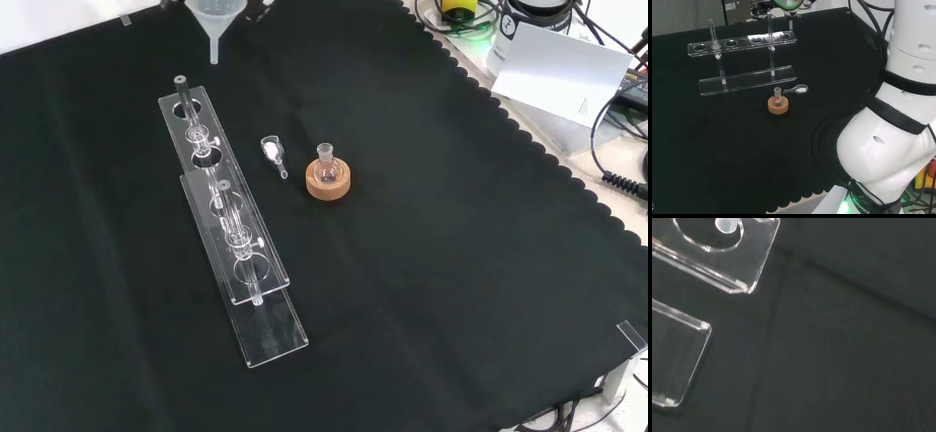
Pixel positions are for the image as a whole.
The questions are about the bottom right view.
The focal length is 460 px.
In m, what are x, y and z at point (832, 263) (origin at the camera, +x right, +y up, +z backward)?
(0.052, 0.083, -0.620)

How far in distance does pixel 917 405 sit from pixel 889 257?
234 millimetres

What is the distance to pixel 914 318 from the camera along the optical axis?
63.9 centimetres

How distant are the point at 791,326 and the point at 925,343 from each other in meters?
0.203

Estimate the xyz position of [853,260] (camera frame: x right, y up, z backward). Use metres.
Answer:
(0.083, 0.089, -0.643)

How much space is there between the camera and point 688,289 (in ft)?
1.630

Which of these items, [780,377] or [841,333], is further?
[841,333]

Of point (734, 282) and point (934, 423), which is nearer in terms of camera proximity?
point (734, 282)

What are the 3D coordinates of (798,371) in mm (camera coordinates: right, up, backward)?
(5, -51, -506)

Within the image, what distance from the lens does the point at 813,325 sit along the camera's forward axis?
1.800 feet

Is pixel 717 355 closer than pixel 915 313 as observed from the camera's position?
Yes

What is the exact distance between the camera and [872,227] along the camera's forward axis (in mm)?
701

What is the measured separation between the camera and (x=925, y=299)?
0.671 meters

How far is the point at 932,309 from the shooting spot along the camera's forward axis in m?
0.668

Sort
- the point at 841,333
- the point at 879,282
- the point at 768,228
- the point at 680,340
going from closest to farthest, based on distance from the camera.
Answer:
the point at 768,228 → the point at 680,340 → the point at 841,333 → the point at 879,282

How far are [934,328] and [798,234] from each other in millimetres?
232

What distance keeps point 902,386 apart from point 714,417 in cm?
24.3

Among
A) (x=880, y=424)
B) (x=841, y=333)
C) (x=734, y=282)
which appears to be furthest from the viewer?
(x=841, y=333)

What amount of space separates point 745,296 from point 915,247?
1.086ft

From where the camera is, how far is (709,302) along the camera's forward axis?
1.639ft

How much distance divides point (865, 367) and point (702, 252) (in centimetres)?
31.5

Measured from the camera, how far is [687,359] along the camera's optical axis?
455 mm

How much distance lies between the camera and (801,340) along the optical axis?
529 mm
